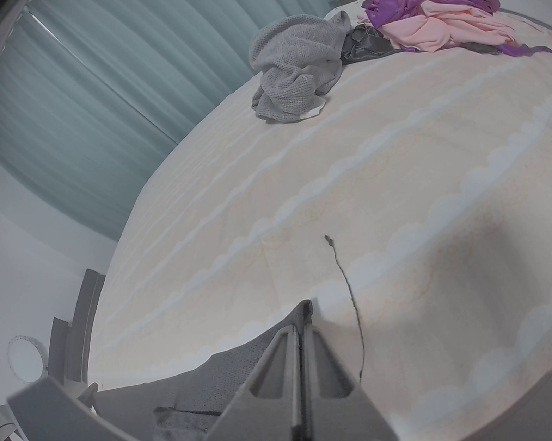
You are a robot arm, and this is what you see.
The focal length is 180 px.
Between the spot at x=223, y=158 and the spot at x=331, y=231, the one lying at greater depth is the spot at x=223, y=158.
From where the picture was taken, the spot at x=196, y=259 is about 19.5 cm away.
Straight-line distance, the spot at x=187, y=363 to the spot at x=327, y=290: 14.3 cm.
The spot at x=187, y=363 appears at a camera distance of 12.7 cm.
